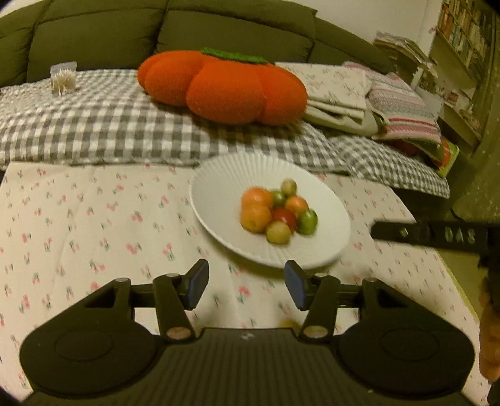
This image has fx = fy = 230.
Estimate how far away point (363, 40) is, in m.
0.818
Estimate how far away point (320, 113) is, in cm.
56.8
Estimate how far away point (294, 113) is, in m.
0.402
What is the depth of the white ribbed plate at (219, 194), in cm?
27.9
